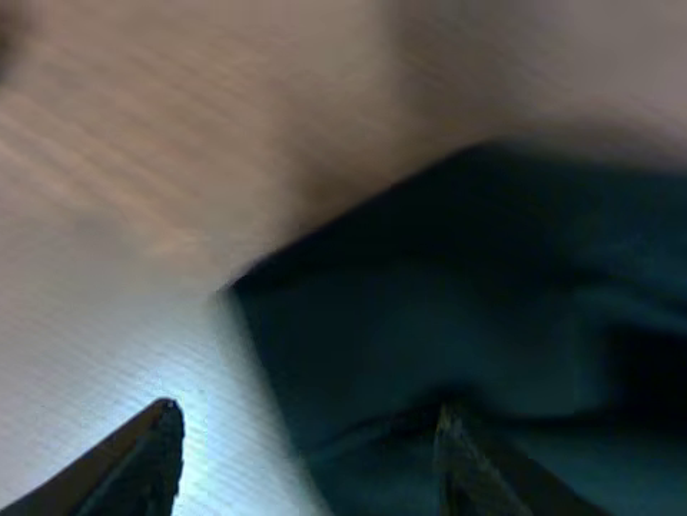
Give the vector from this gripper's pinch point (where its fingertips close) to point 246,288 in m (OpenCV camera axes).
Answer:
(-0.028, -0.022, 0.084)

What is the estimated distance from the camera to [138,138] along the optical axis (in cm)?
17.5

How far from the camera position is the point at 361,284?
0.186m

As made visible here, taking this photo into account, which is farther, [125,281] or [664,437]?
[664,437]

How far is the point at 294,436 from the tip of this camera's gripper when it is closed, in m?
0.093

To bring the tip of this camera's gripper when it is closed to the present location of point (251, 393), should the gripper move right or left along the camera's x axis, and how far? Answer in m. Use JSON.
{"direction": "left", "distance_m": 0.027}

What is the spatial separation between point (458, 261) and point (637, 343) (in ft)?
0.268

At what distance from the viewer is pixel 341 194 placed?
185 millimetres

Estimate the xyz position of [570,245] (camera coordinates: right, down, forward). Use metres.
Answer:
(0.092, -0.005, 0.198)

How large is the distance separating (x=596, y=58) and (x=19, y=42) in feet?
0.767

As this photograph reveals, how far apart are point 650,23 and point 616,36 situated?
1.6cm

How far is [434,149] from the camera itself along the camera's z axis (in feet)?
0.626

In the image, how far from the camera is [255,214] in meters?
0.180

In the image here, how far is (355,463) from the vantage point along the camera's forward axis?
7.19 inches

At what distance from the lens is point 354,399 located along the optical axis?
0.184m

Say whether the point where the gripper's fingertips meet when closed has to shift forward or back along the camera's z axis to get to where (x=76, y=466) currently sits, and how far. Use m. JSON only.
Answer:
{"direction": "back", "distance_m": 0.032}

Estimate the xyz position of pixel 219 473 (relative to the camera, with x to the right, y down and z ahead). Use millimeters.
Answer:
(-48, 83, 175)

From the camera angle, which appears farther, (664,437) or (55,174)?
(664,437)

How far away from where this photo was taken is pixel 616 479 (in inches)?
7.58

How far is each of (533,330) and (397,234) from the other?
0.068 meters

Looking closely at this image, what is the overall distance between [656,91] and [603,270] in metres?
0.079

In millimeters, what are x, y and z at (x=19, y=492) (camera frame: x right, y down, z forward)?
(-123, 89, 165)

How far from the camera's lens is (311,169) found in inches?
7.24

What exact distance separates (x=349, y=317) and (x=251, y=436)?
6.0cm
